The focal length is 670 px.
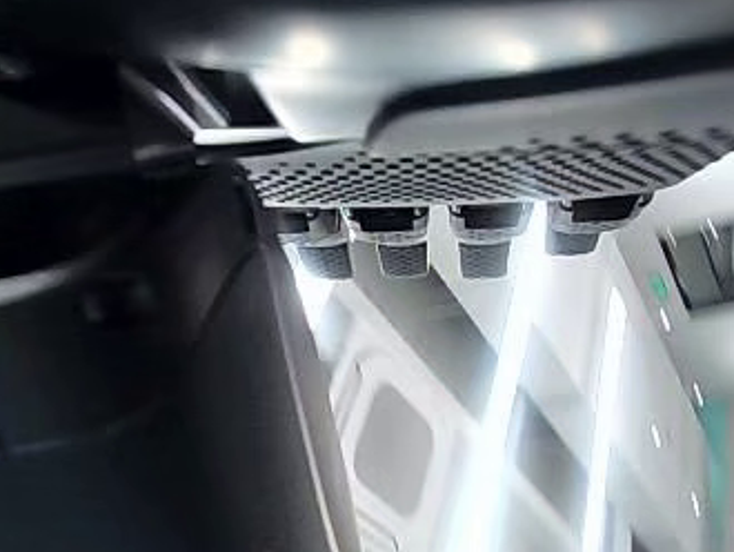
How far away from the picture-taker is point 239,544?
0.197ft

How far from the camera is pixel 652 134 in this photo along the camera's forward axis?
0.228 feet

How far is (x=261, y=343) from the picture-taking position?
0.062m

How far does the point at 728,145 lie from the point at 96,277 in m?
0.061

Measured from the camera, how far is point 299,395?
0.223 feet

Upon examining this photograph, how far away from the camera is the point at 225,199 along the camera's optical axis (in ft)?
0.212

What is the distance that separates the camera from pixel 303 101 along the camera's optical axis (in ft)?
0.223

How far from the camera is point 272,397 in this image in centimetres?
6.3

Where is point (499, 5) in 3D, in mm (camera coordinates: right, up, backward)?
(10, 20, -54)

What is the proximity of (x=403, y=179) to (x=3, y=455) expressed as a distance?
0.199 feet

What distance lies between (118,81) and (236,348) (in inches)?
0.90

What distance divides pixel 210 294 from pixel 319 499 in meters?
0.026

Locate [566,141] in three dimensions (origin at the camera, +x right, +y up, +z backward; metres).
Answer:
(0.022, 0.015, -0.076)

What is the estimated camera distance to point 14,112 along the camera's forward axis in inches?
2.16

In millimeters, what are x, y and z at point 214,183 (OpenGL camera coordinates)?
(-14, 8, -65)

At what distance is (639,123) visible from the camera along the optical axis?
2.66 inches

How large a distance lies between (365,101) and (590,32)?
22 millimetres
